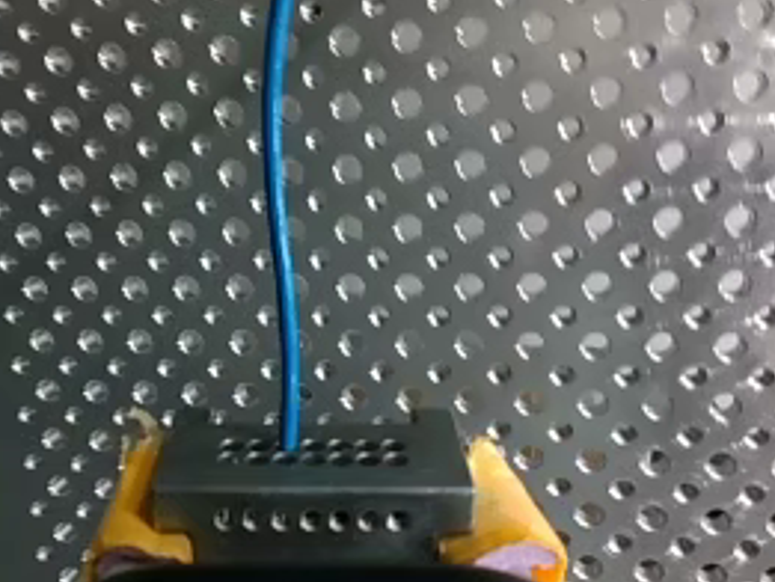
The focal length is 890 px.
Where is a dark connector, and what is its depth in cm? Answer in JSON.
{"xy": [313, 470], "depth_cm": 11.7}
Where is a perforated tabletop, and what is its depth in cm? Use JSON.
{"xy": [628, 268], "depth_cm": 28.4}
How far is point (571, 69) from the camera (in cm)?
27.4
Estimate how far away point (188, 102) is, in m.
0.303
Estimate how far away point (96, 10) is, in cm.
30.2
